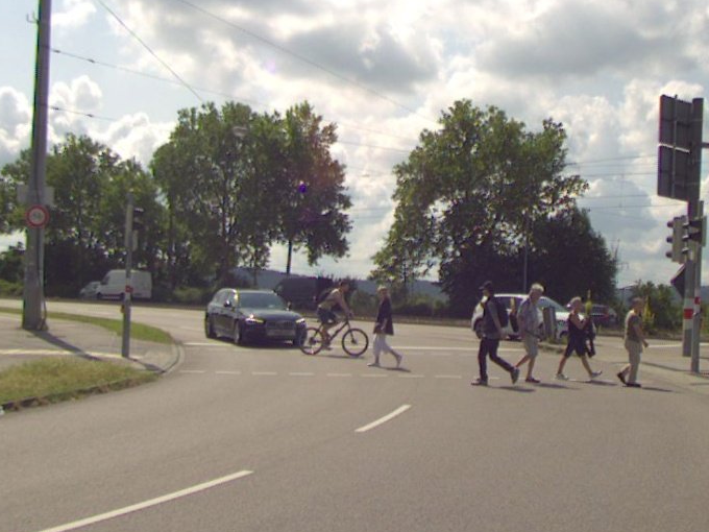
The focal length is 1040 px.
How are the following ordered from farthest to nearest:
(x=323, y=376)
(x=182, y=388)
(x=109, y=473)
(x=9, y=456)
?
(x=323, y=376), (x=182, y=388), (x=9, y=456), (x=109, y=473)

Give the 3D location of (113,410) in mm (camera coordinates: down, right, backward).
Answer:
(1778, -3088, -13101)

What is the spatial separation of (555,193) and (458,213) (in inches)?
266

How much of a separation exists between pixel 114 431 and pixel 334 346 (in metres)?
15.1

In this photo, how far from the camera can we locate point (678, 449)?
10.7 m

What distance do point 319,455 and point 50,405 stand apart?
5179 millimetres

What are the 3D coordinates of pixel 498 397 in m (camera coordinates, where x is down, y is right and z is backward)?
(1.89, 2.13, -15.34)

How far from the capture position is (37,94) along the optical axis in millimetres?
28676

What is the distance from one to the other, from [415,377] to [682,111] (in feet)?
38.0

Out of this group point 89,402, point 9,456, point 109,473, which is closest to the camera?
point 109,473

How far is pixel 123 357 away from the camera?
20553 mm

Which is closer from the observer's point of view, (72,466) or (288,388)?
(72,466)

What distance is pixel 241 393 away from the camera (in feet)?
50.4

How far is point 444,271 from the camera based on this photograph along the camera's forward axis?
7215 cm

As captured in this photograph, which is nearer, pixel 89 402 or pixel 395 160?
pixel 89 402

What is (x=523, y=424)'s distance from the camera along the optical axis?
40.5 ft

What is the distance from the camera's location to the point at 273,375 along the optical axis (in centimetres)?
1850

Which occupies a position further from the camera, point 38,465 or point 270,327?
point 270,327

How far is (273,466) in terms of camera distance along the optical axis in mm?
9051

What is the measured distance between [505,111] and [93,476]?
62178mm

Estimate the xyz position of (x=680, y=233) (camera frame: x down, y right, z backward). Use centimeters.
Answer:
(-78, 813, -2611)

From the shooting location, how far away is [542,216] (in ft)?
220

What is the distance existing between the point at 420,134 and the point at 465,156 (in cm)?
526
